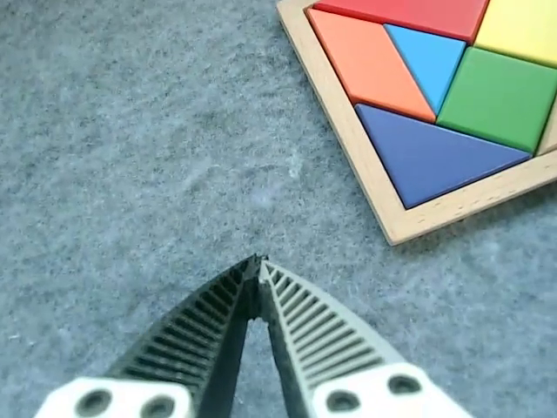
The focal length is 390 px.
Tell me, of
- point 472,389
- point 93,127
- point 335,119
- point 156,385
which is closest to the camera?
point 156,385

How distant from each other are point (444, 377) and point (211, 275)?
91mm

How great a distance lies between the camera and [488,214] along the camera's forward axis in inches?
5.65

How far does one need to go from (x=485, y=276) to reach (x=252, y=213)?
8.8 centimetres

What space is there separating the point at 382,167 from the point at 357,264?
37mm

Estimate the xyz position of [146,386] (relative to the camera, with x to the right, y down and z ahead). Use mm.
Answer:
(-25, 33, 73)

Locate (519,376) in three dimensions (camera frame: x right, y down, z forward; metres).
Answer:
(0.078, 0.055, 0.129)

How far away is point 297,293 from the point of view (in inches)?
4.35

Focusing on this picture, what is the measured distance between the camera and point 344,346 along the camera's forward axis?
0.288 ft

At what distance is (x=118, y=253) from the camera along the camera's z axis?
0.17 metres

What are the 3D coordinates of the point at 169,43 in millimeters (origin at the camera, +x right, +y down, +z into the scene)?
(-53, -79, 189)

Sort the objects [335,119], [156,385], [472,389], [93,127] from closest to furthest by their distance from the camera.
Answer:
[156,385] < [472,389] < [335,119] < [93,127]

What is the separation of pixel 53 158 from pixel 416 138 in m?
0.16

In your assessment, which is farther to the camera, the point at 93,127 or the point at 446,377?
the point at 93,127

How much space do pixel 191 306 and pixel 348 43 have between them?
0.401ft

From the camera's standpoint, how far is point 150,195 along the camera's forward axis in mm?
169

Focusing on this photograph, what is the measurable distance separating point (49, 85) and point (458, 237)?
199mm

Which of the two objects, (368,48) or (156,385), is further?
(368,48)

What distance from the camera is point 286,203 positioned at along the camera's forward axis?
0.16 metres

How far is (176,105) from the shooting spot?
0.18 m

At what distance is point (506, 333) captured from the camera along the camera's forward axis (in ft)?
0.43

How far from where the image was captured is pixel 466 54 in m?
0.15

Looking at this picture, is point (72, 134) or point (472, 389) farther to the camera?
point (72, 134)
